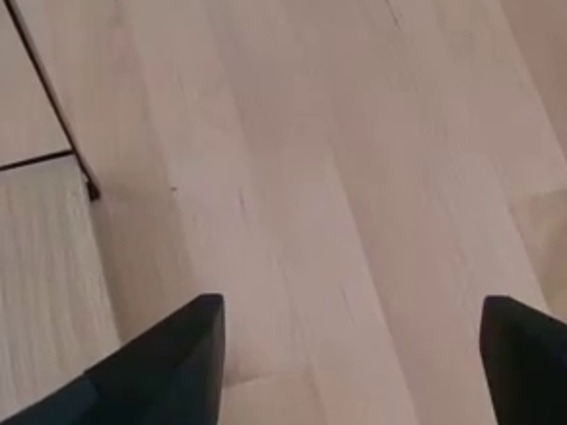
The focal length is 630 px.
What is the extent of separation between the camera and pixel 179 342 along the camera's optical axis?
8.8 cm

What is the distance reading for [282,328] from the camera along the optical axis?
340 millimetres

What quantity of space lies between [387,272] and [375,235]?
2.2cm

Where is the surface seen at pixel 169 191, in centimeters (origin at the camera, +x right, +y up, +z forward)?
(-6.4, 1.2, 35.6)

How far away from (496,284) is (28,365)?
0.821ft

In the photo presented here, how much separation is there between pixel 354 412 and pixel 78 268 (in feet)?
0.523

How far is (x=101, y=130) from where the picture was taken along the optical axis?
36.2 centimetres

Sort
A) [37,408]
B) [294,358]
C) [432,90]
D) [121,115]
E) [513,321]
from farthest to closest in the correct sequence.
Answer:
[432,90] → [121,115] → [294,358] → [513,321] → [37,408]

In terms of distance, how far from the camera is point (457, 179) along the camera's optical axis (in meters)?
0.376

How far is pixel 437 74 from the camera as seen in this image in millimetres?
395

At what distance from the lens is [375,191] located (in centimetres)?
36.8

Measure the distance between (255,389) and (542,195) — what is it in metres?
0.206

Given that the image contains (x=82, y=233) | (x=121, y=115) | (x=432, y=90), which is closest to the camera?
(x=82, y=233)

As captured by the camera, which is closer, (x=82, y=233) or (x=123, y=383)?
(x=123, y=383)

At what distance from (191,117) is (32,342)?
156 mm

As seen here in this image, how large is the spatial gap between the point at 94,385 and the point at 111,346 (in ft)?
0.729

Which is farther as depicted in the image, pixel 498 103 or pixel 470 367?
pixel 498 103

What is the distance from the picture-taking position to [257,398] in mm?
328

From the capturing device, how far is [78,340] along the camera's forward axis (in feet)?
0.930

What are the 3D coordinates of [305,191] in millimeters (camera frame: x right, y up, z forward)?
(13, 12, 364)

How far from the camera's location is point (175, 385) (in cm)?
8.1

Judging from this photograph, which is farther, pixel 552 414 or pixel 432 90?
pixel 432 90

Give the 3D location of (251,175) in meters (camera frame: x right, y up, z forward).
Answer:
(-0.018, 0.021, 0.363)
